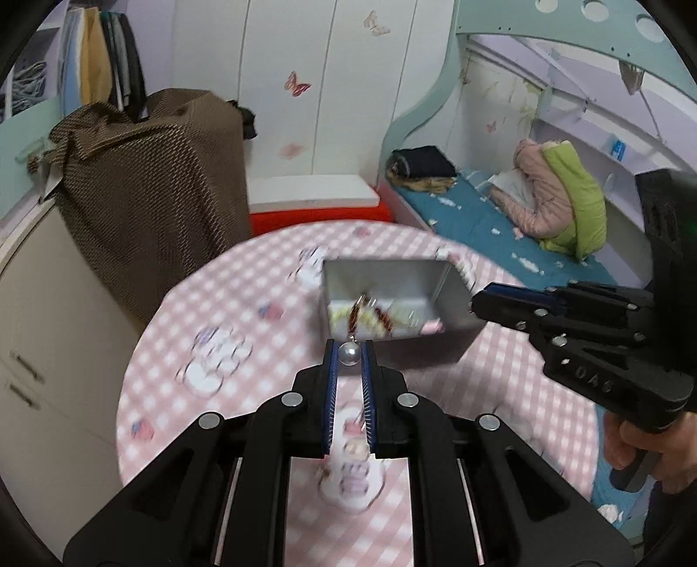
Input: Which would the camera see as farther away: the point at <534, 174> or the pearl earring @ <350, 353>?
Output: The point at <534, 174>.
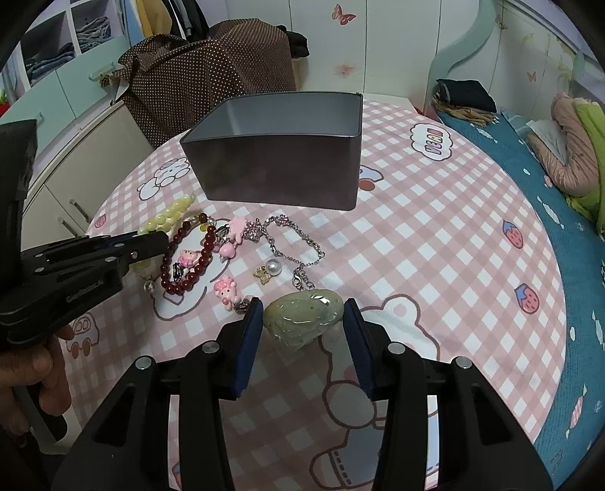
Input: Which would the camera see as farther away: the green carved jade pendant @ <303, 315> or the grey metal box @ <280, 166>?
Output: The grey metal box.
